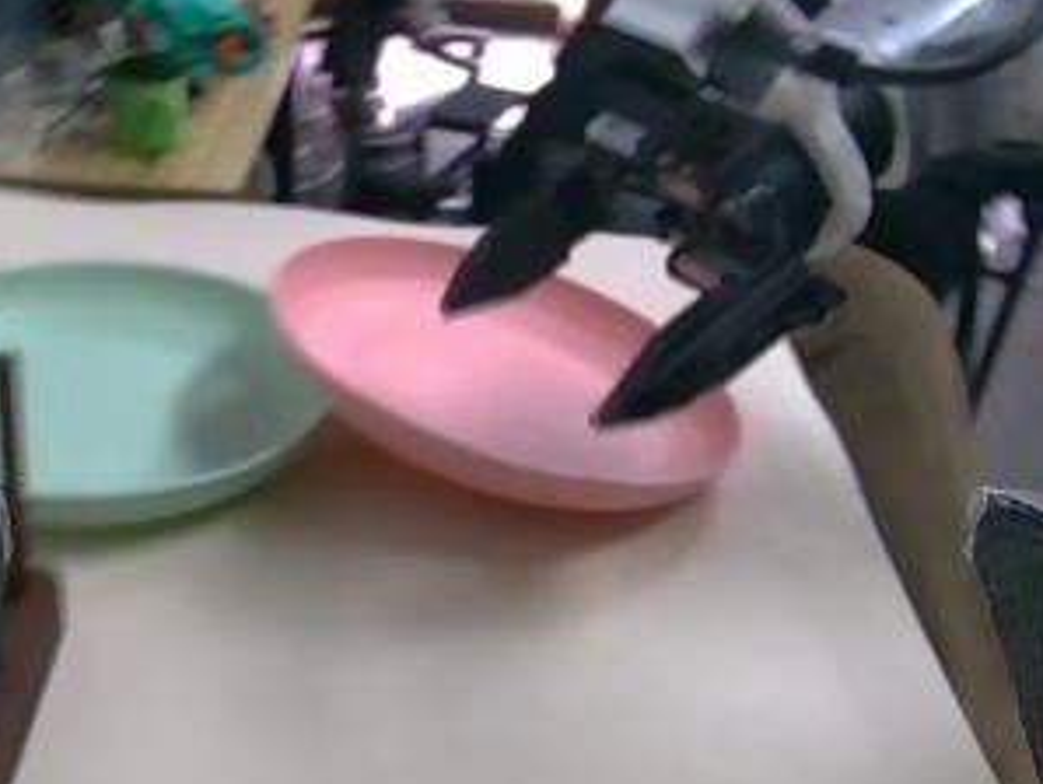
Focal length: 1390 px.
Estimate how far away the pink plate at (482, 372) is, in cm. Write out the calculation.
Actual size ~ 17.6 cm
Edges: (273, 312), (733, 446)
Apparent size = sqrt((733 - 273)**2 + (446 - 312)**2) = 479 px
Depth = focal length * actual size / apparent size = 1390 * 17.6 / 479 = 51.1 cm
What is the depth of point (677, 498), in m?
0.491
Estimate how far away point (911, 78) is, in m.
0.396
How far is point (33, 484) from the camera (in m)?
0.469
